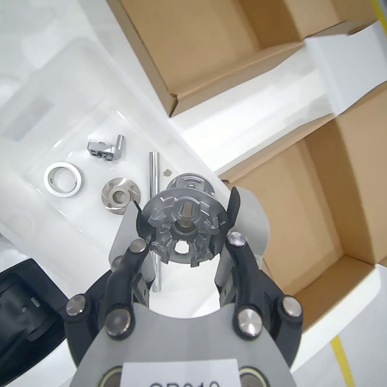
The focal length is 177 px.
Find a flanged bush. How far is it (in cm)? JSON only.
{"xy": [120, 196], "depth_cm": 26.7}
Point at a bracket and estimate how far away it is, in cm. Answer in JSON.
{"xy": [105, 149], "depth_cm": 24.8}
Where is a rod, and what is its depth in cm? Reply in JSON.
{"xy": [153, 176], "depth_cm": 28.0}
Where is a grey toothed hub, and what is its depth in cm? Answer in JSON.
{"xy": [182, 204], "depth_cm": 11.0}
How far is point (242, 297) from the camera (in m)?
0.063
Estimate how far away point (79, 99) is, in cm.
24.5
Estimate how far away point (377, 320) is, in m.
1.276
